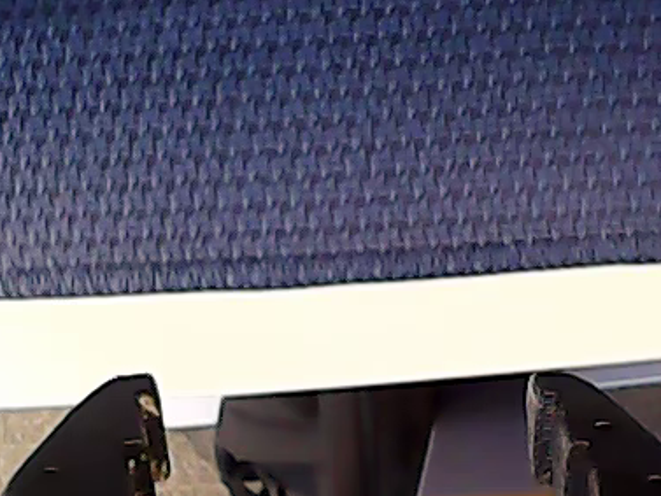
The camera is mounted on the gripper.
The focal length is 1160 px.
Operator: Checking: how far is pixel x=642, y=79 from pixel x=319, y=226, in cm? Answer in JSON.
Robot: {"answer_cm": 10.3}
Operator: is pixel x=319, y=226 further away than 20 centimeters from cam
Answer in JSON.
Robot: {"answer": true}
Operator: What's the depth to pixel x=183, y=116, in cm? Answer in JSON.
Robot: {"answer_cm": 34.0}
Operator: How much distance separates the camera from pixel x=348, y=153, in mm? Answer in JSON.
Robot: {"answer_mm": 336}
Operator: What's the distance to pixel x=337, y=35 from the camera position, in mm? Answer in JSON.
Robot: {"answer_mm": 331}
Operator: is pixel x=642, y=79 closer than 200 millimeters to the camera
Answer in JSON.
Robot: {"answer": false}
